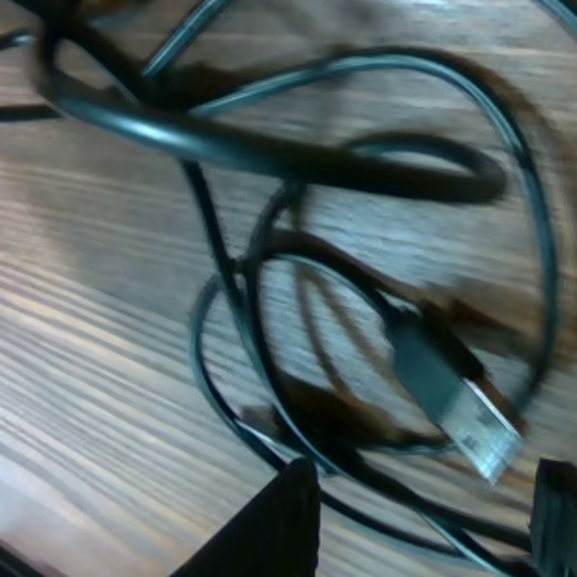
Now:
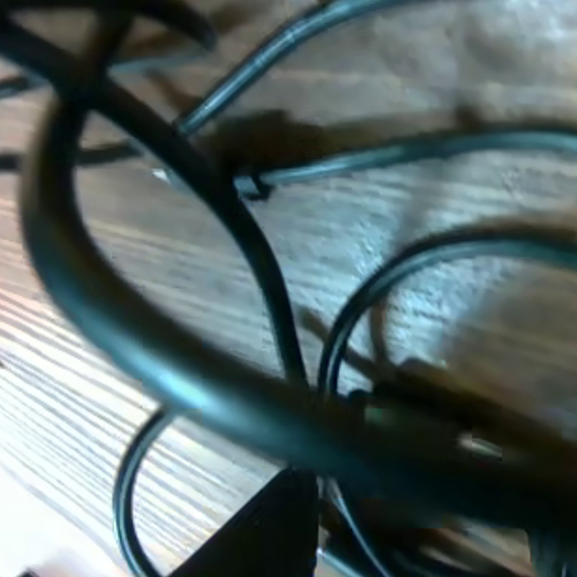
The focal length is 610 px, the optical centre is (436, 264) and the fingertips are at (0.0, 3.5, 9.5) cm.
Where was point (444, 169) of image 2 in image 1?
[334, 106]
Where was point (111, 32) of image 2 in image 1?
out of view
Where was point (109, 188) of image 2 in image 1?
[69, 139]
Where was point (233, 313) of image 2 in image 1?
[177, 242]
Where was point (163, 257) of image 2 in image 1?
[117, 198]
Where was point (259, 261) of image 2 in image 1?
[195, 182]
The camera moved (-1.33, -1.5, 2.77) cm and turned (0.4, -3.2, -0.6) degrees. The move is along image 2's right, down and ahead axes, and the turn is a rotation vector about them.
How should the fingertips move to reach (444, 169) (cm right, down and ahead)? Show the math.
Match in image 1: (334, 106)
Lens distortion: small
With the camera's turn undone = (334, 106) rotated by (-0.4, 3.2, 0.6) degrees = (370, 111)
Disparity in x = 370 - 444 = -74 px
Pixels from centre = 370 - 436 = -66 px
Depth = (focal length × move right - pixels from centre × move ahead) / disparity = (610 × (-1.33) - (-66) × 2.77) / (-74) = (-811.3 - (-182.82)) / (-74) = -628.48 / (-74) = 8.5 cm
Right of the camera = (x - centre x) × depth / focal length = (444 - 436) × 8.5 / 610 = 0.1 cm
Down from the camera = (y - centre y) × depth / focal length = (169 - 264) × 8.5 / 610 = -1.3 cm
From the fingertips = (right, down, depth) - fingertips = (0.1, -1.3, 8.5) - (0.0, 3.5, 9.5) = (0.1, -4.8, -1.0) cm
Between the fingers? no
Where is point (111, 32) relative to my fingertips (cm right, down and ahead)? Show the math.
Match in image 1: out of view, so can't triangulate
Depth by eye ≈ 9.8 cm
Right of the camera = (x - centre x) × depth / focal length = (111 - 436) × 9.8 / 610 = -5.2 cm
Down from the camera = (y - centre y) × depth / focal length = (32 - 264) × 9.8 / 610 = -3.7 cm
From the fingertips = (right, down, depth) - fingertips = (-5.2, -3.7, 9.8) - (0.0, 3.5, 9.5) = (-5.2, -7.2, 0.3) cm
Between the fingers? no
